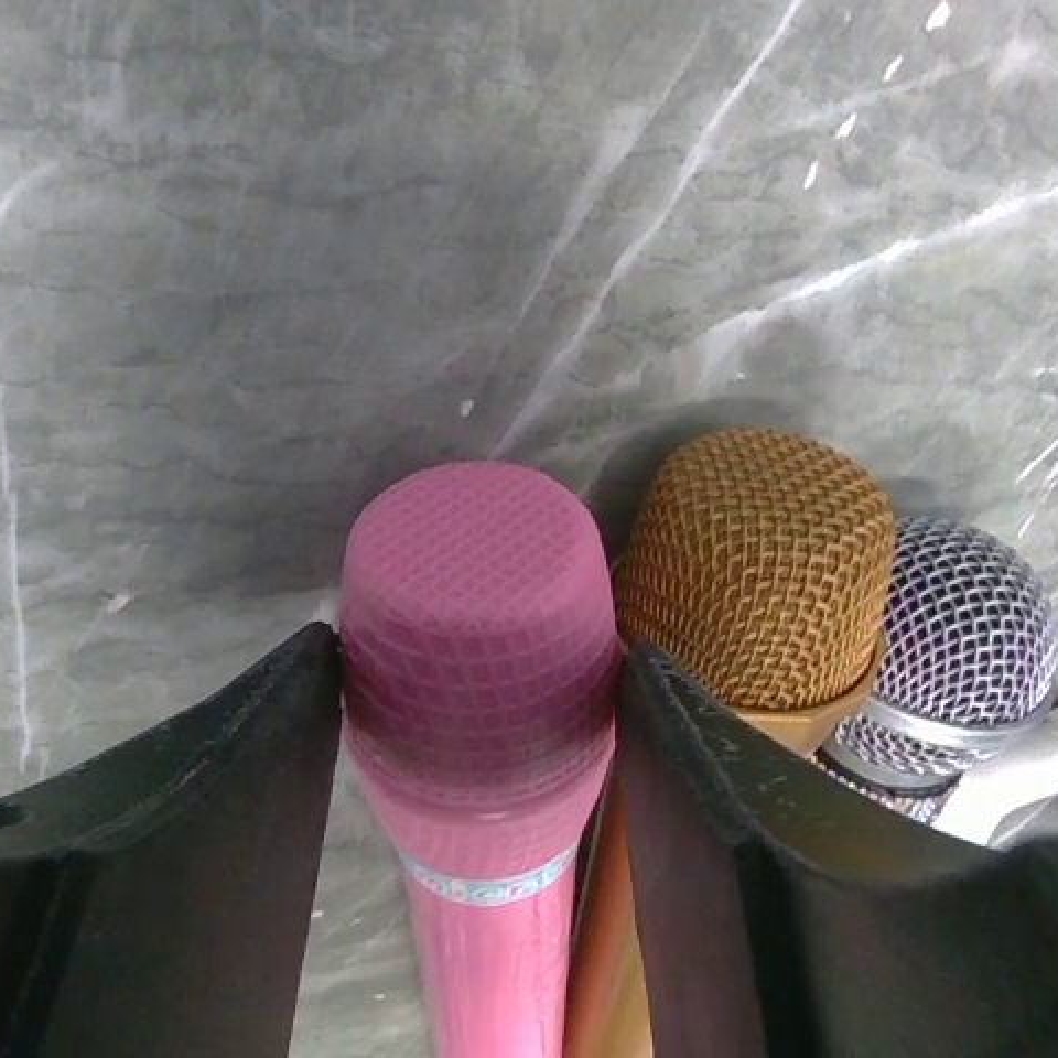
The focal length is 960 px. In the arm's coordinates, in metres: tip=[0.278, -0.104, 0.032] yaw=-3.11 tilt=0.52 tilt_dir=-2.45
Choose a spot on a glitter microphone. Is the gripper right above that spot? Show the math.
Glitter microphone: at (479, 651)
Spot straight below the gripper: (481, 646)
Offset right in the picture: about -0.007 m
Offset up in the picture: about 0.016 m
Picture right, in the arm's axes = (cos(yaw), sin(yaw)) = (cos(-3.11), sin(-3.11)) = (-1.000, -0.032)
Picture up, in the arm's axes = (-sin(yaw), cos(yaw)) = (0.032, -1.000)
Move = offset right * picture right + offset up * picture up = -0.007 * (-1.000, -0.032) + 0.016 * (0.032, -1.000) = (0.008, -0.016) m
Goal = tip + move = (0.278, -0.104) + (0.008, -0.016) = (0.286, -0.120) m
Length of the move = sqrt(0.008^2 + (-0.016)^2) = 0.018 m
Lined up (within 0.02 m)? 0.018 < 0.02, so yes
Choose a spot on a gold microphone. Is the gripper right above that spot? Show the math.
Gold microphone: at (752, 574)
Spot straight below the gripper: (481, 646)
Offset right in the picture: about 0.040 m
Offset up in the picture: about 0.011 m
Picture right, in the arm's axes = (cos(yaw), sin(yaw)) = (cos(-3.11), sin(-3.11)) = (-1.000, -0.032)
Picture up, in the arm's axes = (-sin(yaw), cos(yaw)) = (0.032, -1.000)
Move = offset right * picture right + offset up * picture up = 0.040 * (-1.000, -0.032) + 0.011 * (0.032, -1.000) = (-0.040, -0.012) m
Goal = tip + move = (0.278, -0.104) + (-0.040, -0.012) = (0.238, -0.116) m
Length of the move = sqrt((-0.040)^2 + (-0.012)^2) = 0.042 m
Lined up (within 0.02 m)? 0.042 >= 0.02, so no
